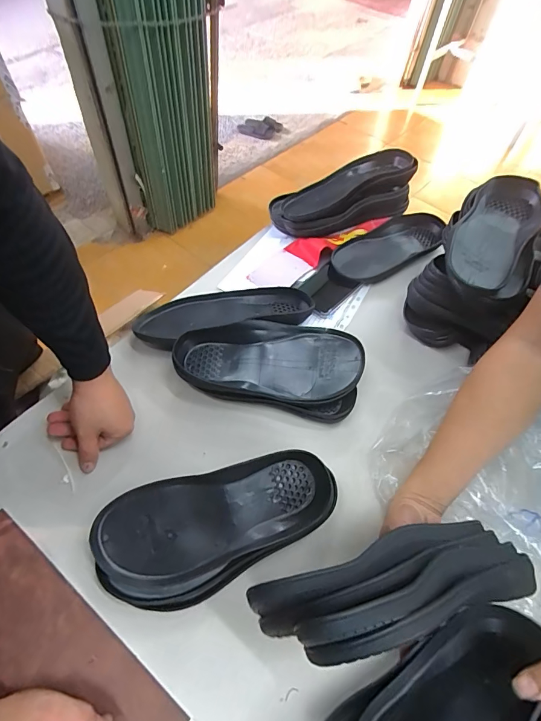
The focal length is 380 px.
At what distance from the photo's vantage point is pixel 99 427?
1.524ft

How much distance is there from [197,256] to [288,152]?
0.810 meters

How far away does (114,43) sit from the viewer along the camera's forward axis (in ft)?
3.505

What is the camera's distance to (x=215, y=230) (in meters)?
1.713

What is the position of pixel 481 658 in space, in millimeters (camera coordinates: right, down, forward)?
(198, 280, 359)

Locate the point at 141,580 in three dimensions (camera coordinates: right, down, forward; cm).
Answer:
(-13.6, 23.2, 40.4)

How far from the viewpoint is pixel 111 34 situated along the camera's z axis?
104.7cm

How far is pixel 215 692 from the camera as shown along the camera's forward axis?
37.7cm

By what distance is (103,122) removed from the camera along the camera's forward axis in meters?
1.294

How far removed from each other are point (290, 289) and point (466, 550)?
1.411 feet

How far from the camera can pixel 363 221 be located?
710mm

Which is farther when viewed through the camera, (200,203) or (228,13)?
(228,13)

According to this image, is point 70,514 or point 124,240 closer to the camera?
point 70,514

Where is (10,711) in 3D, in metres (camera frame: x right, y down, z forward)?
(-0.215, 0.291, 0.317)

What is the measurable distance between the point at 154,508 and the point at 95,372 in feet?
0.550

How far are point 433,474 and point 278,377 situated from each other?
0.745ft

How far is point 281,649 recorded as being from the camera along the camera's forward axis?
400 millimetres

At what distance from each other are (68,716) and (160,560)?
0.439 feet

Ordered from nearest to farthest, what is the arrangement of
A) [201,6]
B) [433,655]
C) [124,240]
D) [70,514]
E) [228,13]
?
[433,655]
[70,514]
[201,6]
[124,240]
[228,13]

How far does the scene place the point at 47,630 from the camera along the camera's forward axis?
39.3 cm

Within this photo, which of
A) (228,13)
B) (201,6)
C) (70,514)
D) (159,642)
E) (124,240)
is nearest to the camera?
(159,642)

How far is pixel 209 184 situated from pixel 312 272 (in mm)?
1173

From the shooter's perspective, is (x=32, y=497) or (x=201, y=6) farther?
(x=201, y=6)
